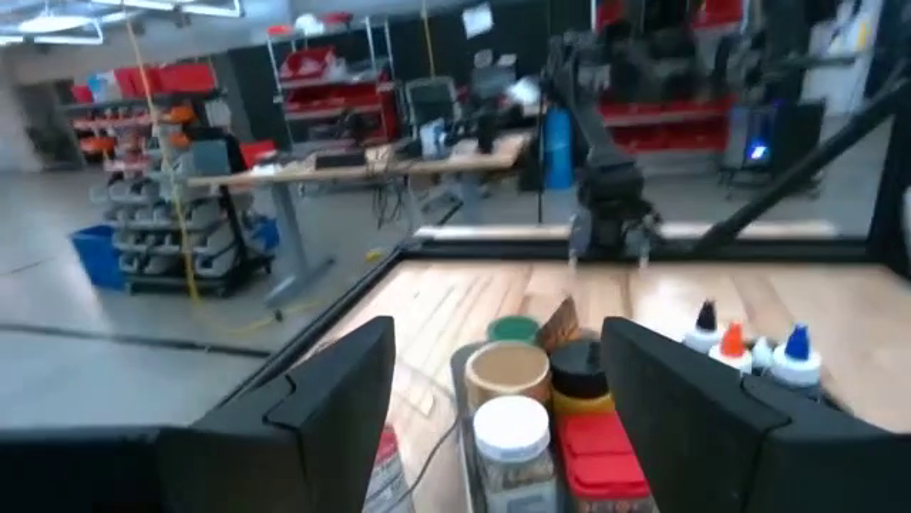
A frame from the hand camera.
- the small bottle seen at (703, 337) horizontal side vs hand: right
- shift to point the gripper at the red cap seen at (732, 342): 18.3 centimetres right and 11.1 centimetres down
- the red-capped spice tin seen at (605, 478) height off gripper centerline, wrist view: 14.9 centimetres down
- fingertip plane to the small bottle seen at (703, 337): 21.9 centimetres
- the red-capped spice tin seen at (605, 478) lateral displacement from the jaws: 7.3 centimetres right
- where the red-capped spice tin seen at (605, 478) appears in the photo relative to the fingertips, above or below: below
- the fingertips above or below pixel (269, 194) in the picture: below
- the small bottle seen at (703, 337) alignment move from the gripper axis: 17.9 centimetres right and 12.2 centimetres down
